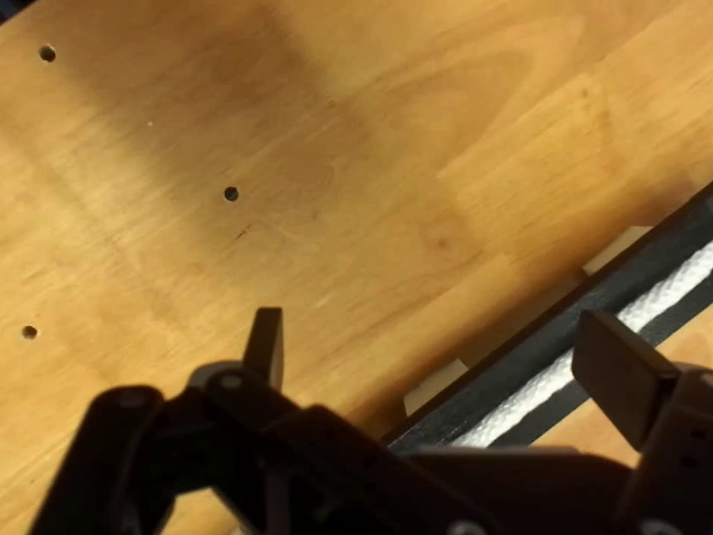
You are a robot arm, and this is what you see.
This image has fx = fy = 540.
Tell me how far into the scene the surface at 301,340 sits, measured from the camera. 38.5 cm
For this image, determine the depth of the surface at 284,128. 35.1 cm
Checking: how far is the surface at 570,488 from my camera right now? 8.9 cm
Would you say the surface at 687,388 is behind the surface at 180,262, depth-wise, from the camera's view? (Y/N) N
What distance is the surface at 477,480 from the camera at? 8.9 cm
The surface at 570,488 from the surface at 301,340, distance? 30.6 cm
